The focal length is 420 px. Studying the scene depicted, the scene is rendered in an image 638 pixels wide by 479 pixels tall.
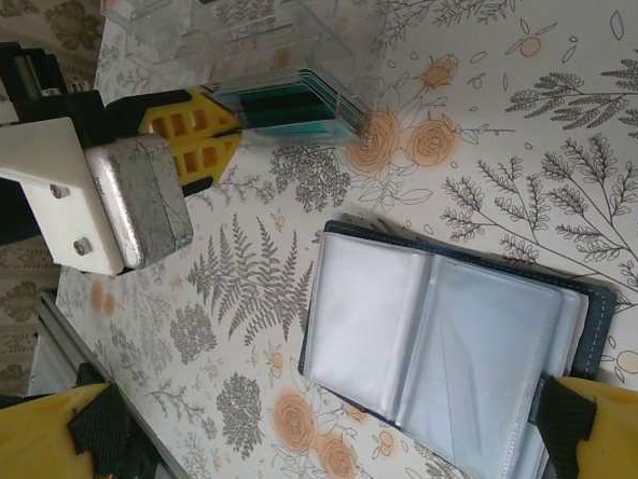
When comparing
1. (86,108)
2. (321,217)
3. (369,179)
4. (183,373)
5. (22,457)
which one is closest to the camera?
(22,457)

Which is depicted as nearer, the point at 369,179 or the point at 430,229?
the point at 430,229

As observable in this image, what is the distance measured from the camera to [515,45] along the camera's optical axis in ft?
0.668

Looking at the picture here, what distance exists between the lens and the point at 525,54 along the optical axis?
20.0cm

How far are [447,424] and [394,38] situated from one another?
0.218m

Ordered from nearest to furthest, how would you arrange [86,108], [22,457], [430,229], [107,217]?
[22,457]
[107,217]
[86,108]
[430,229]

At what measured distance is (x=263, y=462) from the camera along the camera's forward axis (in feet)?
1.000

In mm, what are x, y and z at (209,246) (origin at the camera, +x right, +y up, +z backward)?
(-95, -6, -369)

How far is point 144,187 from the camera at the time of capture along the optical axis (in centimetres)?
13.6

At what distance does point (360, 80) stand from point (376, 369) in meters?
0.176

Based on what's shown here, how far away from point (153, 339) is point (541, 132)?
0.387m

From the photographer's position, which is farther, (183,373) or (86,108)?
(183,373)

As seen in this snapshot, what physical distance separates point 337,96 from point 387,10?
7.2 cm

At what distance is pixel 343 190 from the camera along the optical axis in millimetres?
272

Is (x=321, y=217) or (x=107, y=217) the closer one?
(x=107, y=217)

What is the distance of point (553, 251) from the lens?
0.187 meters

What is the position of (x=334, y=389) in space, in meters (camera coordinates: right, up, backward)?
(0.010, -0.091, -0.255)

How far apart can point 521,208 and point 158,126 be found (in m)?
0.177

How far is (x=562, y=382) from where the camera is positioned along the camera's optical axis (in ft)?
0.279

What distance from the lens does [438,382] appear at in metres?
0.209

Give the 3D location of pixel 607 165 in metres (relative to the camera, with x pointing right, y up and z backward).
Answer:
(0.123, 0.031, -0.174)

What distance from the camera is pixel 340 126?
24.6 cm

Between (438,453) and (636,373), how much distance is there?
9.7 centimetres
